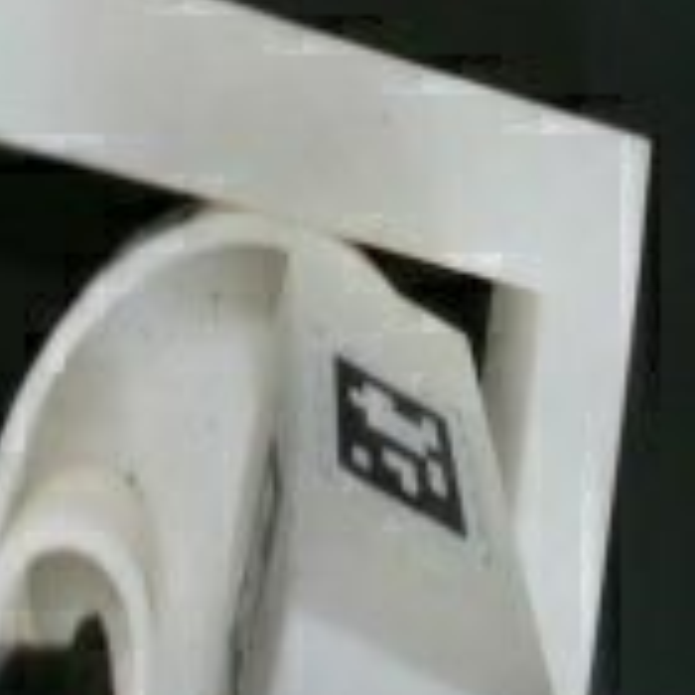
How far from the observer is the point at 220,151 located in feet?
0.467

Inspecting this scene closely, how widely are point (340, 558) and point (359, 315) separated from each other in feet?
0.148

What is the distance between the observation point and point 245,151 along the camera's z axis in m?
0.143

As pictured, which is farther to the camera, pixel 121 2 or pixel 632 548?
pixel 632 548

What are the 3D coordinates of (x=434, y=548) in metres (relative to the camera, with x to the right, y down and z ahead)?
(0.012, 0.015, 0.105)

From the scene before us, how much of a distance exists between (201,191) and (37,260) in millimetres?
48

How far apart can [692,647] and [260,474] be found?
13.1cm

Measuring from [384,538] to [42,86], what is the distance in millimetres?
78

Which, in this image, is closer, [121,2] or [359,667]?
[359,667]

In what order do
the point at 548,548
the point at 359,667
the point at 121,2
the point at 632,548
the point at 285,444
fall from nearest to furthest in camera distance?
1. the point at 359,667
2. the point at 285,444
3. the point at 121,2
4. the point at 548,548
5. the point at 632,548

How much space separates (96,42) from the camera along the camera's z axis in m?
0.137

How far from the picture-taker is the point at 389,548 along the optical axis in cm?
10.1

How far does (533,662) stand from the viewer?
0.327ft

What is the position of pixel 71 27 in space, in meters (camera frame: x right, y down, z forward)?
(-0.047, -0.031, 0.136)

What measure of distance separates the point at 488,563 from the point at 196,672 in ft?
0.290

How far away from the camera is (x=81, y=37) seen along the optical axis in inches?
5.39

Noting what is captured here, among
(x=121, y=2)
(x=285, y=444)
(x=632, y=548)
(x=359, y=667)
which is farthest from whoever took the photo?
(x=632, y=548)

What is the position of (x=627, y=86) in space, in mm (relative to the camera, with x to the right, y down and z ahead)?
(67, -35, 182)

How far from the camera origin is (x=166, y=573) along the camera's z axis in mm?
172

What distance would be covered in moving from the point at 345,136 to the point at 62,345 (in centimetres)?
5.5

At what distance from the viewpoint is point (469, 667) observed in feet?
0.309

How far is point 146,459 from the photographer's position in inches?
6.65

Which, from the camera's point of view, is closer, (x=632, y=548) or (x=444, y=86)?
(x=444, y=86)
